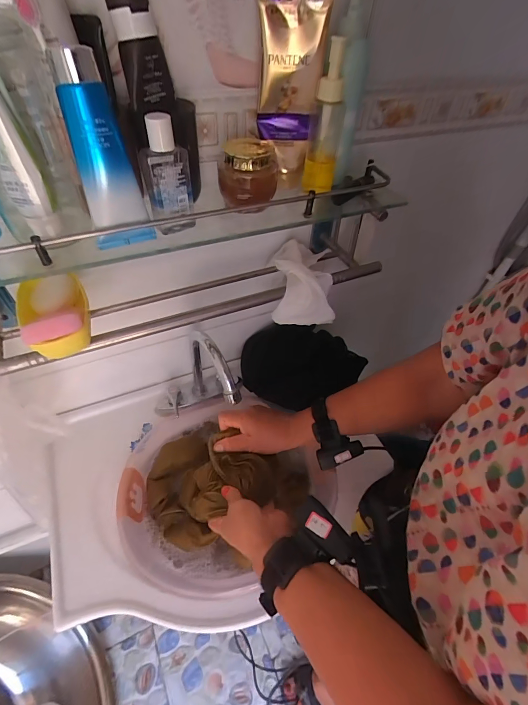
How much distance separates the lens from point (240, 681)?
970 mm

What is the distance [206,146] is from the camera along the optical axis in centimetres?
43.6

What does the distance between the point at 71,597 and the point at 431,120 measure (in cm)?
89.8

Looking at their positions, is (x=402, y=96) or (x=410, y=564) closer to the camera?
(x=410, y=564)

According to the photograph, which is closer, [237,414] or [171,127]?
[171,127]

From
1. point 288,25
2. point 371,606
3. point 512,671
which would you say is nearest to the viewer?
point 512,671

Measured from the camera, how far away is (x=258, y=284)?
543 millimetres

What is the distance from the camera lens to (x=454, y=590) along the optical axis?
0.936 feet

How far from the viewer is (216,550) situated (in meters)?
0.528

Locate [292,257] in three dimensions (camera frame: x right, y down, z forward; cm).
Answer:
(4.4, -14.7, 52.1)

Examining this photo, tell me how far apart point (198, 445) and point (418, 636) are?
41.9cm

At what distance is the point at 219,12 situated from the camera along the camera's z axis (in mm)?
344

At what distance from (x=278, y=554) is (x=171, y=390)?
0.385 meters

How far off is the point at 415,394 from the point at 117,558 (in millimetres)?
512

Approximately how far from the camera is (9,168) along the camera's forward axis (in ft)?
1.008

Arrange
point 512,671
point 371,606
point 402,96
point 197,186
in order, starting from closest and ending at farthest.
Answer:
point 512,671, point 371,606, point 197,186, point 402,96

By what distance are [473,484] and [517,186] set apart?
81.5 centimetres

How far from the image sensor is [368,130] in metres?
0.494

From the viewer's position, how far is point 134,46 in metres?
0.311

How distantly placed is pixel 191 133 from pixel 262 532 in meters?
0.451

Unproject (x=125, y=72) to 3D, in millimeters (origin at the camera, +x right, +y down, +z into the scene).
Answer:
(-138, -280, 337)

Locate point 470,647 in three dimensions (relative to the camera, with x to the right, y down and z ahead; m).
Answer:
(0.135, 0.193, 0.220)

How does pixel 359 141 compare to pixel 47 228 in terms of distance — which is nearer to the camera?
pixel 47 228
